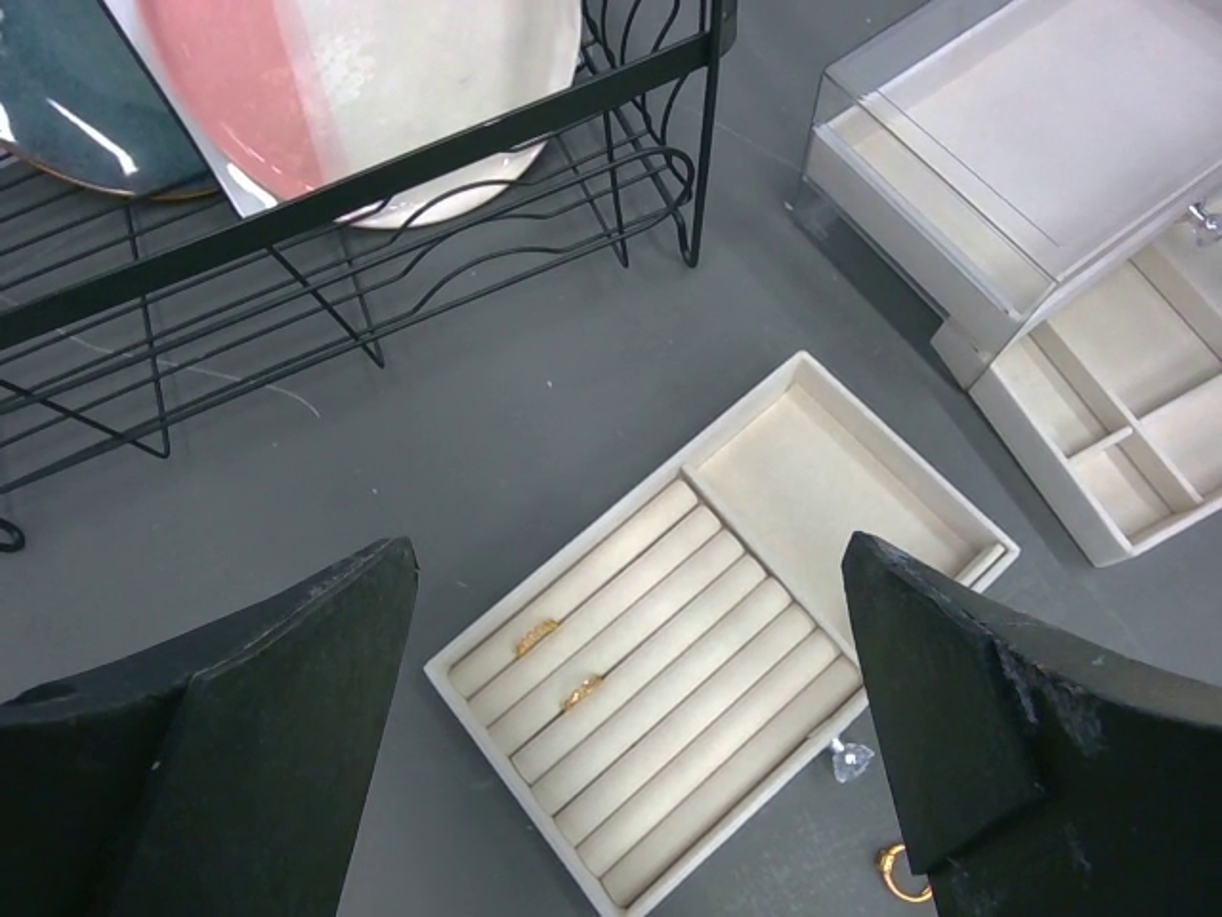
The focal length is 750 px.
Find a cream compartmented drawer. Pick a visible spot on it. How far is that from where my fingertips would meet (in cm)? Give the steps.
Where the fingertips would meet: pixel (625, 556), depth ≈ 14.9 cm
Cream compartmented drawer: pixel (646, 688), depth ≈ 32.3 cm
Ahead = object depth - fingertip depth = 32.3 - 14.9 = 17.4 cm
Right of the fingertips ≈ 1.0 cm
Down from the fingertips ≈ 8.0 cm
Straight-line distance = √(ahead² + right² + down²) = √(17.4² + 1.0² + 8.0²) = 19.2 cm
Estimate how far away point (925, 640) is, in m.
0.108
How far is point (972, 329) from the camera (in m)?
0.344
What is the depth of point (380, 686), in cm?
13.1
